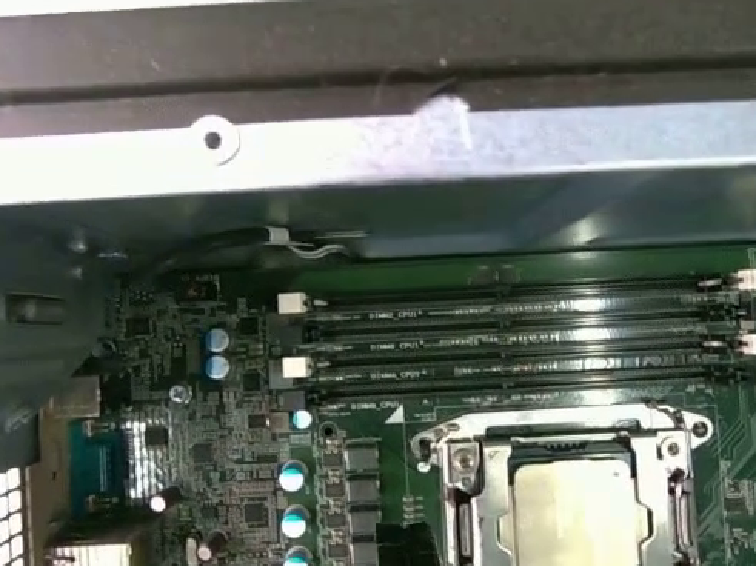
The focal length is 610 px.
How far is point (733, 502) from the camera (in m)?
0.205
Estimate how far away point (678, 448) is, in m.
0.201
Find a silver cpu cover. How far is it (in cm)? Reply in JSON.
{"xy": [487, 520], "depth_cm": 19.8}
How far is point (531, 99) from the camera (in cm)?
6.0
